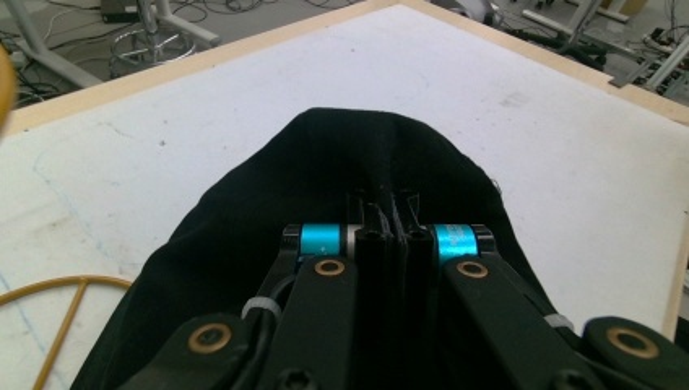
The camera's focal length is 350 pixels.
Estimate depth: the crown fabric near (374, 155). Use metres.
0.136
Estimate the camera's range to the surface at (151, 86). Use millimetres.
396
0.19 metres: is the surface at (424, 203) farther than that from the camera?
No.
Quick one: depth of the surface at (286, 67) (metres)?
0.454
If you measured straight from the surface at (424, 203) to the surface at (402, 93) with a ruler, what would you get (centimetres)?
32.6
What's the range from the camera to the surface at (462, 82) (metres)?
0.479
